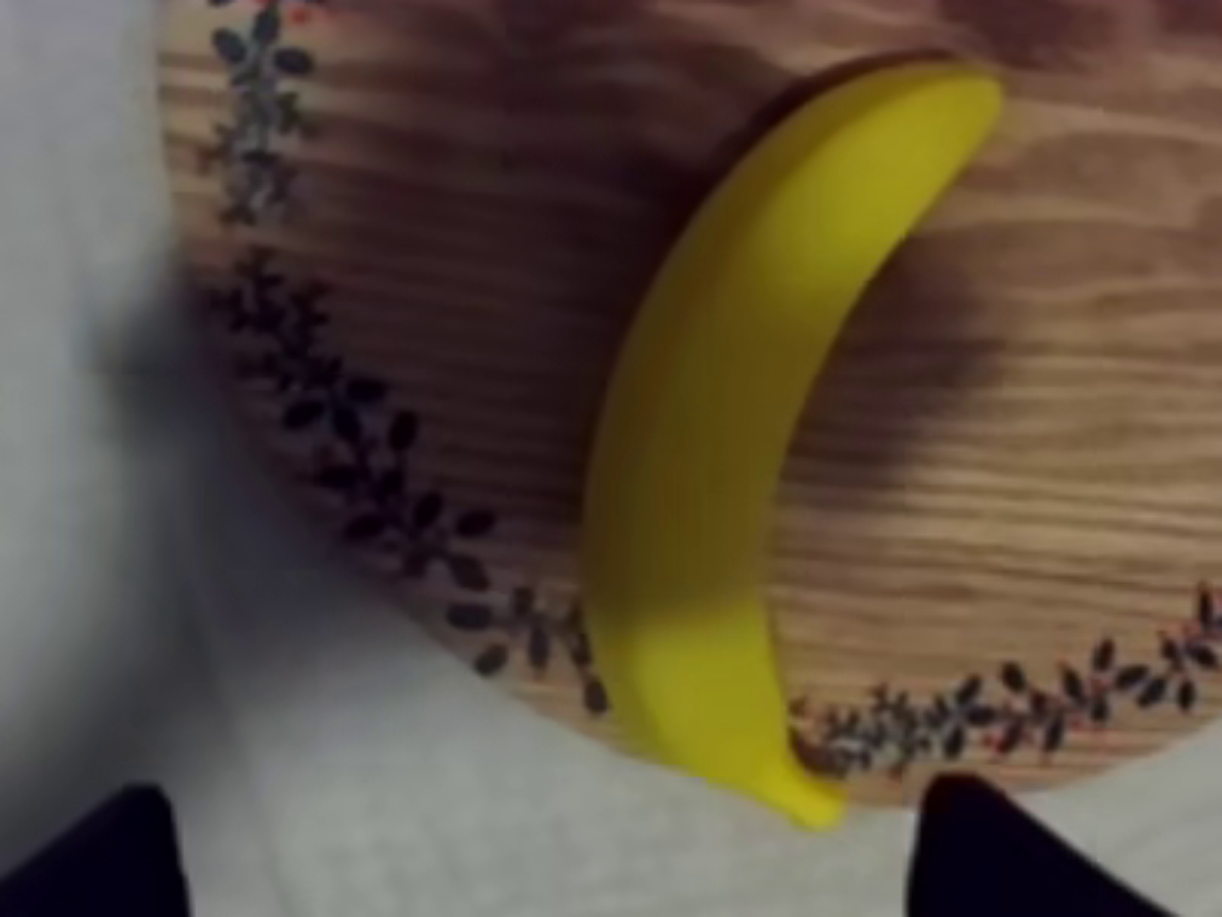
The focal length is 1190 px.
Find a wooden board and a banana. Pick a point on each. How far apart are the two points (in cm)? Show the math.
Wooden board: at (1162, 385), depth: about 22.5 cm
Banana: at (784, 245), depth: about 17.9 cm
Gap across the image: about 8.9 cm
Depth gap = 22.5 - 17.9 = 4.6 cm
Straight-line distance = sqrt(gap across the image^2 + depth gap^2) = sqrt(8.9^2 + 4.6^2) = 10.0 cm
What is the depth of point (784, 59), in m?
0.198
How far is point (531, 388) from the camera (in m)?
0.214
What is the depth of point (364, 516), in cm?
21.6
